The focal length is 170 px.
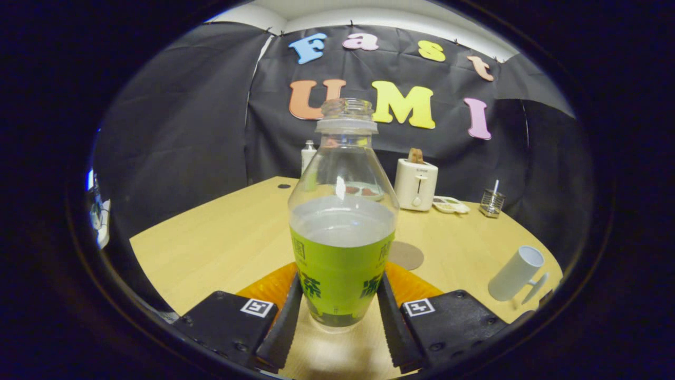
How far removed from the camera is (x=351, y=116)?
0.283 ft

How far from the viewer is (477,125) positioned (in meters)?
0.649

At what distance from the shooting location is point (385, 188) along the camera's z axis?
0.092 metres

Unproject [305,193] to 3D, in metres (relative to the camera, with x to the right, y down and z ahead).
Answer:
(-0.020, 0.000, 0.089)

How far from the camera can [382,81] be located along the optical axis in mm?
696

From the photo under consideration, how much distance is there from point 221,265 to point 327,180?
28.4 cm

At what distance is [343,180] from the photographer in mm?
86

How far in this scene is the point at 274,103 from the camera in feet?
2.497

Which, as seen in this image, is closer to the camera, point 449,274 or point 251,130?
point 449,274

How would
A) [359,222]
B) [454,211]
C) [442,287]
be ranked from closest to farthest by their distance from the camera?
[359,222] < [442,287] < [454,211]

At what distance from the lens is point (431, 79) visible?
2.079ft

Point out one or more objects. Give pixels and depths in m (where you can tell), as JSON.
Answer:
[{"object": "glass holder", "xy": [492, 203]}, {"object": "uncapped clear bottle", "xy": [341, 226]}, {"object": "round brown coaster", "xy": [406, 255], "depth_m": 0.297}, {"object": "wooden table", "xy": [211, 242], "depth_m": 0.275}, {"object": "small white bottle", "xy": [307, 154], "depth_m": 0.607}, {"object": "white toaster", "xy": [415, 184], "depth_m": 0.504}]

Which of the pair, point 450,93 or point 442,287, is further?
point 450,93

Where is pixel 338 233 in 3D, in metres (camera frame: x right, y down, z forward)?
(-0.002, 0.022, 0.079)

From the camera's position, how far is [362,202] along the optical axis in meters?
0.084

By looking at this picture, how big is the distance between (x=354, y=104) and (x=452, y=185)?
913 mm

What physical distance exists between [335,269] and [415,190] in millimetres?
492

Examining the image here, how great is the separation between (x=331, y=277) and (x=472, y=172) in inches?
39.63
